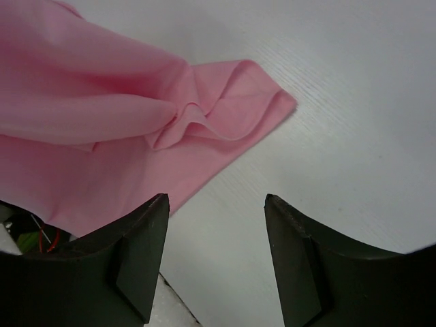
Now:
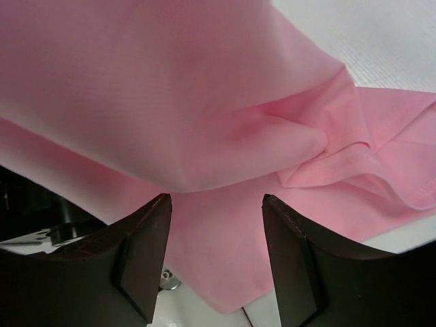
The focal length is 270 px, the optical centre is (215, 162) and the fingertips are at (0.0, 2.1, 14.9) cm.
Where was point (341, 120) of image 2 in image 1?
[183, 91]
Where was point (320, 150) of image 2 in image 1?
[172, 116]
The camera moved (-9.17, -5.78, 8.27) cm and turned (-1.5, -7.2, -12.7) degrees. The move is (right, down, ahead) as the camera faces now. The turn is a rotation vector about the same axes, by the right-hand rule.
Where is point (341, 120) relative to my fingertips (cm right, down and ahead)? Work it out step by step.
Match in image 1: (183, 91)
Lens distortion: small
Corrected for the turn = (183, 91) rotated by (1.5, 7.2, 12.7) degrees = (234, 82)
Disparity in x = 234 − 341 = -107 px
Pixels from centre = 234 − 215 = 19 px
Depth = (focal length × move right − pixels from centre × move ahead) / disparity = (270 × (-9.17) − 19 × 8.27) / (-107) = (-2475.9 − 157.13) / (-107) = -2633.03 / (-107) = 24.6 cm
Right of the camera ≈ 11.7 cm
Down from the camera ≈ -3.9 cm
Offset = (right, down, depth) − fingertips = (11.7, -3.9, 24.6) − (0.0, 2.1, 14.9) = (11.7, -6.0, 9.7) cm
If I closed now, would that point be between the fingertips? no
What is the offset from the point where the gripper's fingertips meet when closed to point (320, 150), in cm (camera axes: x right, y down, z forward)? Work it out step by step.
Match in image 1: (172, 116)
Lens distortion: small
Corrected for the turn = (172, 116) rotated by (1.5, 7.2, 12.7) degrees = (218, 105)
Disparity in x = 218 − 320 = -102 px
Pixels from centre = 218 − 215 = 3 px
Depth = (focal length × move right − pixels from centre × move ahead) / disparity = (270 × (-9.17) − 3 × 8.27) / (-102) = (-2475.9 − 24.81) / (-102) = -2500.71 / (-102) = 24.5 cm
Right of the camera = (x − centre x) × depth / focal length = (320 − 215) × 24.5 / 270 = 9.5 cm
Down from the camera = (y − centre y) × depth / focal length = (150 − 162) × 24.5 / 270 = -1.1 cm
Offset = (right, down, depth) − fingertips = (9.5, -1.1, 24.5) − (0.0, 2.1, 14.9) = (9.5, -3.2, 9.6) cm
If I closed now, would that point be between the fingertips? no
